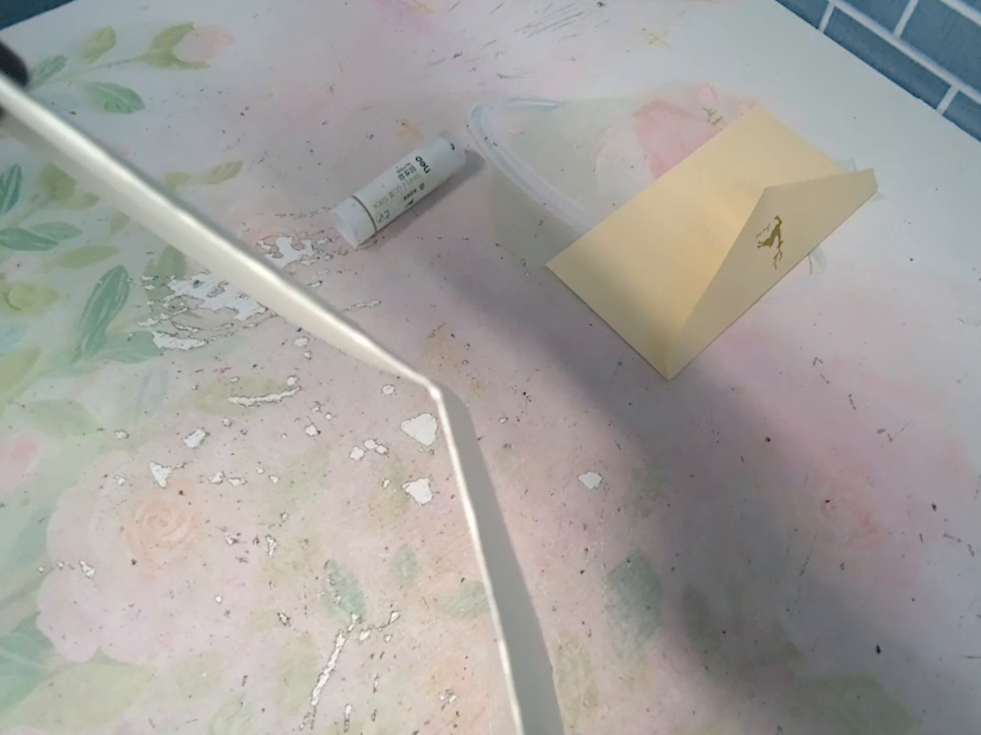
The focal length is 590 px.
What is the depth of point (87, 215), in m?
0.40
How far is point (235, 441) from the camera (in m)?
0.34
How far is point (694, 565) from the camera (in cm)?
31.5
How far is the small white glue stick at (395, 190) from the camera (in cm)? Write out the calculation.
Physical span ≈ 10.0 cm
Edges: (340, 233), (456, 143)
Apparent span = √((456 − 340)² + (233 − 143)²) = 147 px
Depth = focal length × physical span / apparent span = 590 × 10.0 / 147 = 40.1 cm
